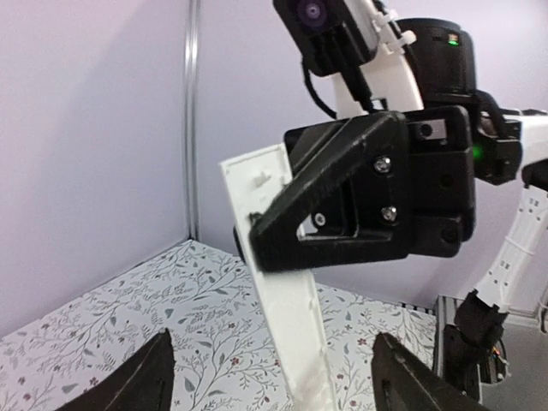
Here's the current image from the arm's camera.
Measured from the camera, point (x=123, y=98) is 59.5 cm away.
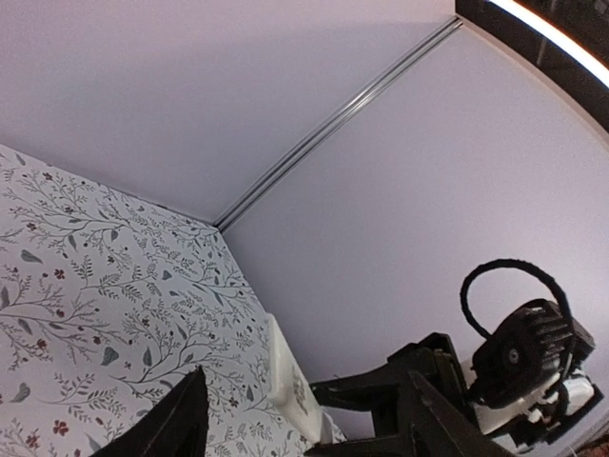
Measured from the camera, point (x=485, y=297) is 61.9 cm away.
